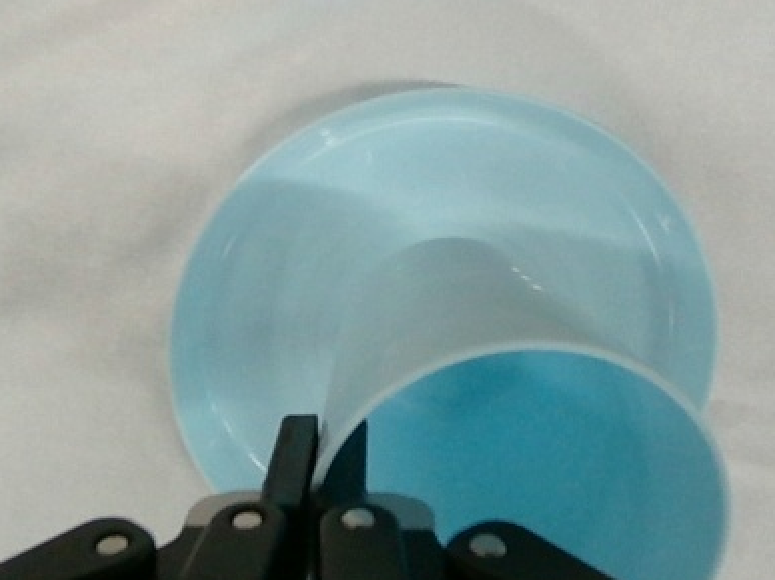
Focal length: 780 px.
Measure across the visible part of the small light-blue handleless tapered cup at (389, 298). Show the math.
Real size ≈ 18.9 cm
Edges: (197, 247), (707, 384)
Apparent size = √((707 - 197)² + (384 - 247)²) = 528 px
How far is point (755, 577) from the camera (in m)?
0.311
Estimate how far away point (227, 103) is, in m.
0.255
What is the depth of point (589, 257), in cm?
26.8
